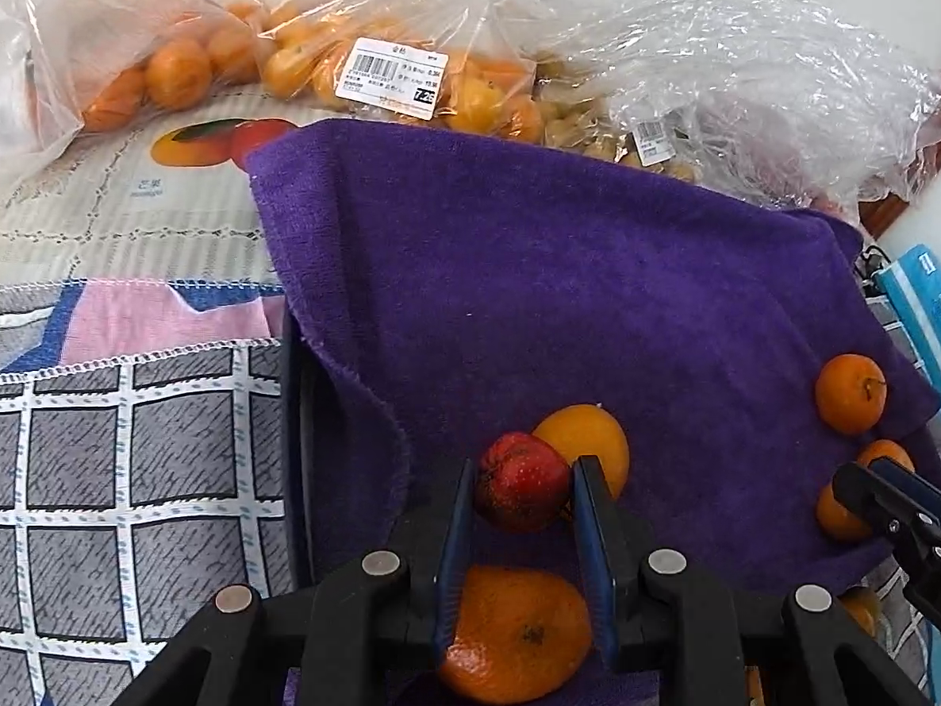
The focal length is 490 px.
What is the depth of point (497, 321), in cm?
18.2
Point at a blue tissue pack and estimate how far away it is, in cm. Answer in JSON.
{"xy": [915, 283], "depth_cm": 31.8}
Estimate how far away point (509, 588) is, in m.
0.095
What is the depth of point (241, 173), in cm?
18.1
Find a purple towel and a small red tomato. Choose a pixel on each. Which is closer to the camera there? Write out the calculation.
Purple towel: pixel (474, 287), depth ≈ 18.6 cm
Small red tomato: pixel (522, 480), depth ≈ 10.7 cm
Depths: 10.7 < 18.6
Closer: small red tomato
